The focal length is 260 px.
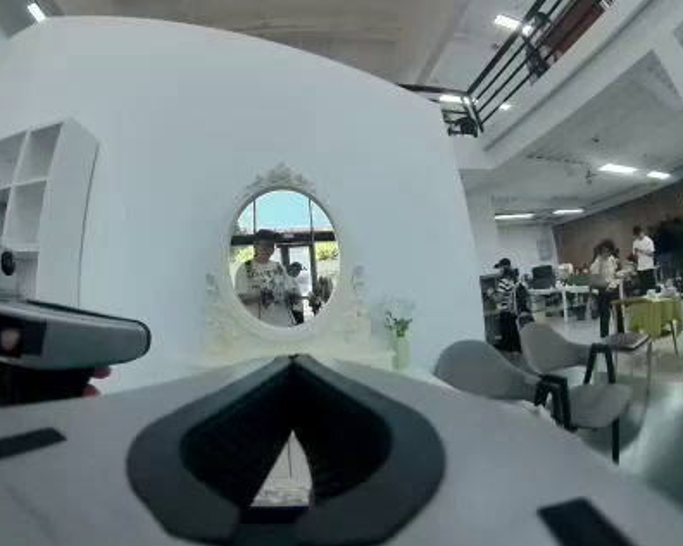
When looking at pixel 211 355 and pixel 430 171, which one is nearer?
pixel 211 355

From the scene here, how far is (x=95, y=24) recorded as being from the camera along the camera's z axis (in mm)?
829

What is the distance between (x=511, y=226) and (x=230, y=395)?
620.7 cm

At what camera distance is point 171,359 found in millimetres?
931

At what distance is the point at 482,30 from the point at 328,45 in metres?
2.796

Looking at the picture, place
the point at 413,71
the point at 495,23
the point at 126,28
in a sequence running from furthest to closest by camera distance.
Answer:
the point at 413,71 → the point at 495,23 → the point at 126,28

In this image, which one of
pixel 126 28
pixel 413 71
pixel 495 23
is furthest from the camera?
pixel 413 71

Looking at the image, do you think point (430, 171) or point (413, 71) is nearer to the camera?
point (430, 171)

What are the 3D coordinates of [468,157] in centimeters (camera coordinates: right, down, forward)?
(178.4, -149.8, 325.8)

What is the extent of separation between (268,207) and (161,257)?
520 millimetres

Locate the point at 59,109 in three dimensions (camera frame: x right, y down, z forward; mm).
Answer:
(-1684, -933, 806)

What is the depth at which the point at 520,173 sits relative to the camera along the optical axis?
11.068ft

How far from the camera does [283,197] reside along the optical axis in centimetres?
107.7

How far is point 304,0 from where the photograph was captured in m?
2.840

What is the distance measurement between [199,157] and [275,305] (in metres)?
0.759

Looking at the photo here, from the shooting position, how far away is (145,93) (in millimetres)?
942

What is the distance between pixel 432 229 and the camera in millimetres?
1198

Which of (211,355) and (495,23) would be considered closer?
(211,355)

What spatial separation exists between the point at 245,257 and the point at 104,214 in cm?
75.4

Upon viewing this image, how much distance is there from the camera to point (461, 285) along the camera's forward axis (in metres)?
1.218

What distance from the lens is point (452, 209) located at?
4.057 ft

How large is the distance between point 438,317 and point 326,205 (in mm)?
697

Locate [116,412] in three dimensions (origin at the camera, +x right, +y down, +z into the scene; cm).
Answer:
(-5.4, 3.9, 4.9)
